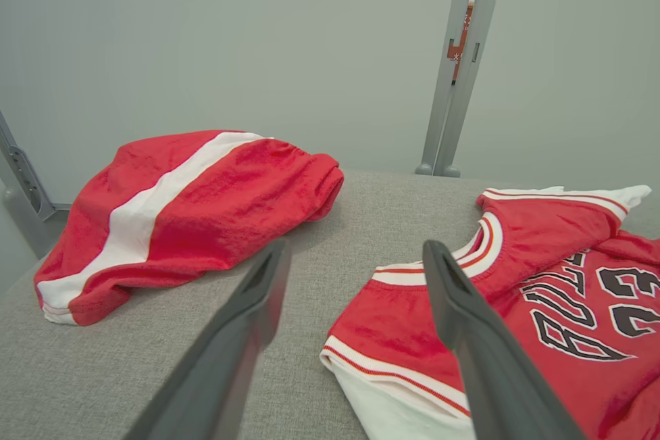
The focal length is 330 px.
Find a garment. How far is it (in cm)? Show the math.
Position in the image: (198, 194)
Endpoints: (45, 259), (308, 154)
Size in pixels = √((308 - 45)² + (259 - 154)²) = 283 px
Real size ≈ 24.9 cm
Depth = focal length × real size / size in pixels = 330 × 24.9 / 283 = 29.0 cm
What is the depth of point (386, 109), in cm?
71.8
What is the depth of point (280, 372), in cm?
21.7
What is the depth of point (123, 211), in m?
0.265
